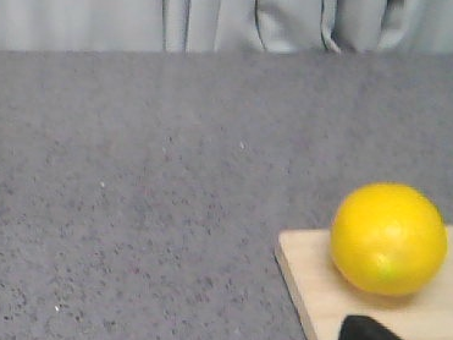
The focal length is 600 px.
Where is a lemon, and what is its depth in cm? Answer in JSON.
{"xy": [388, 232], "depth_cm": 34.7}
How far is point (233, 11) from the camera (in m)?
0.665
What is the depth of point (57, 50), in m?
0.681
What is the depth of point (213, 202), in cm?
48.0
